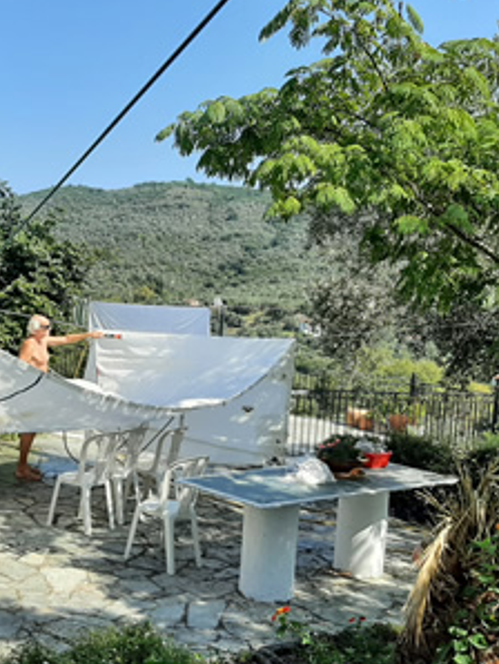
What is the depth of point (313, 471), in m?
4.539
